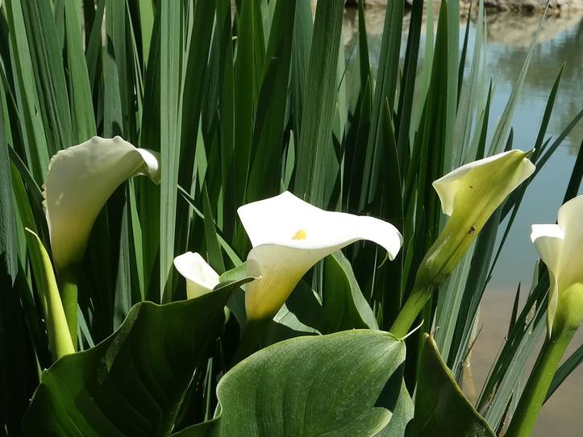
Q: So how far away from us is the white calla lily flower at <299, 244> in this picture? Use meters.
A: 1.064
Q: Please report the distance between the lens and the spot at pixel <319, 85>. Use meters.
A: 1.203
Q: how far past the spot at pixel <563, 311> is the spot at pixel <418, 191>, depth-wise
Use meters.
A: 0.183
Q: What distance separates the spot at pixel <329, 6> from the camera? Use meters.
A: 1.167
Q: Say how far the spot at pixel <329, 6> is from the white calla lily flower at <299, 244>. Use meters.
A: 0.222
Q: What's the straight distance from the spot at pixel <563, 311> over to the spot at pixel <319, 85>? Use meters.
A: 0.265
